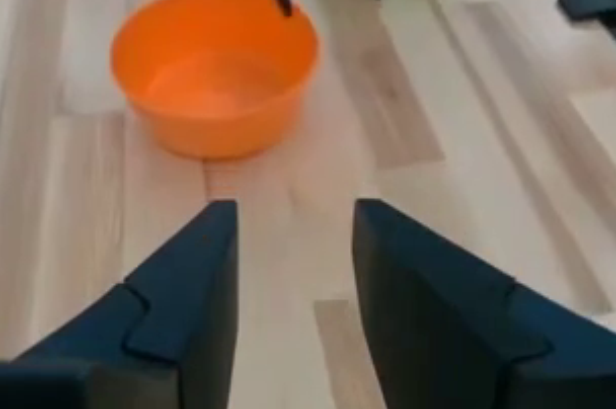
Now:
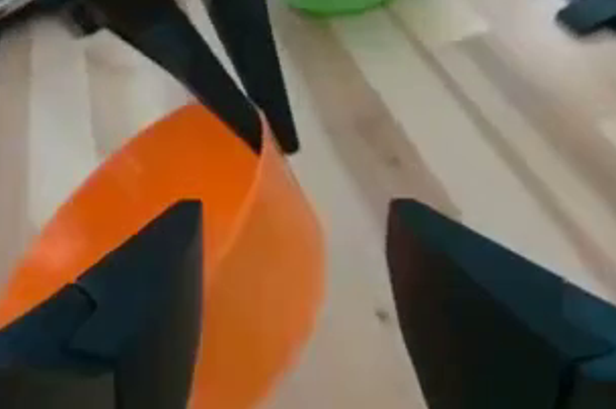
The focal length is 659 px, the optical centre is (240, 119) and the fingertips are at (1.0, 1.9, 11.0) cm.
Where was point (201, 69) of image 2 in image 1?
out of view
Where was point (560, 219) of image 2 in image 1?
[520, 167]
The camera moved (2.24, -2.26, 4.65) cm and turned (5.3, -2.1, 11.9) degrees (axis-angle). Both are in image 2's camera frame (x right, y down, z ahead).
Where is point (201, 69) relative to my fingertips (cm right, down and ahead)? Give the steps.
Same point in image 1: out of view, so can't triangulate
Depth ≈ 18.5 cm
Right of the camera = (x - centre x) × depth / focal length = (201 - 240) × 18.5 / 659 = -1.1 cm
Down from the camera = (y - centre y) × depth / focal length = (69 - 119) × 18.5 / 659 = -1.4 cm
From the fingertips = (right, down, depth) - fingertips = (-1.1, -1.4, 18.5) - (1.0, 1.9, 11.0) = (-2.1, -3.3, 7.5) cm
Would closing now pinch that exact spot? no
